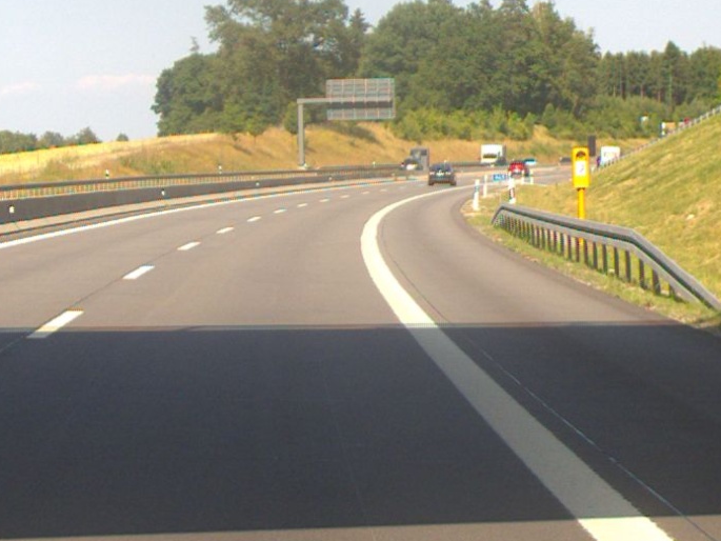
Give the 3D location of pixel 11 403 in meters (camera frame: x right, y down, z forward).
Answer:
(-2.25, 0.85, 23.18)

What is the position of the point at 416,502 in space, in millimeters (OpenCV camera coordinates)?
(258, 1062, 16671)

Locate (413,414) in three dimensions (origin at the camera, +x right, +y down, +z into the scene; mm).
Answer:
(328, 893, 22585)

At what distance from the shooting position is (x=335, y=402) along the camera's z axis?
23.7 metres

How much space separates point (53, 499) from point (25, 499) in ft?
0.71

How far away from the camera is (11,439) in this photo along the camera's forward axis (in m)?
20.1

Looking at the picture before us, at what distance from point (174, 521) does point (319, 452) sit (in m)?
3.86

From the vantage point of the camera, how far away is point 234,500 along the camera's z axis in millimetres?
16682

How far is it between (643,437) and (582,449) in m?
0.91

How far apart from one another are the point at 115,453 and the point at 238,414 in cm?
320

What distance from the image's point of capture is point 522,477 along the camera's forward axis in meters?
18.2

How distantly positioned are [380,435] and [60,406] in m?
3.15

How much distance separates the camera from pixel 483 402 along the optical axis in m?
23.8

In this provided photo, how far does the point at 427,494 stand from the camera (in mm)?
17179

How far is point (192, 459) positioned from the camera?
19.1m

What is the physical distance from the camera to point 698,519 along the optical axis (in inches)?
631

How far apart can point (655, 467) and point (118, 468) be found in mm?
2795

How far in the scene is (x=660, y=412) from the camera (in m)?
23.2
